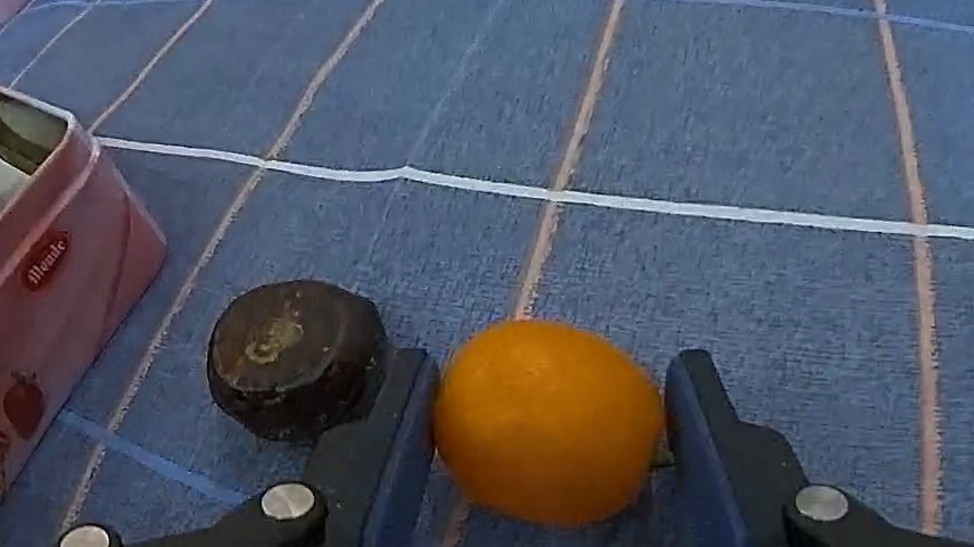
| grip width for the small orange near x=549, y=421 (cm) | 3.8 |
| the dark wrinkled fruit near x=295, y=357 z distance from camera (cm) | 12.4 |
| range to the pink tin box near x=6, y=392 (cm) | 12.7 |
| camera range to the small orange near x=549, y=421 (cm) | 10.3 |
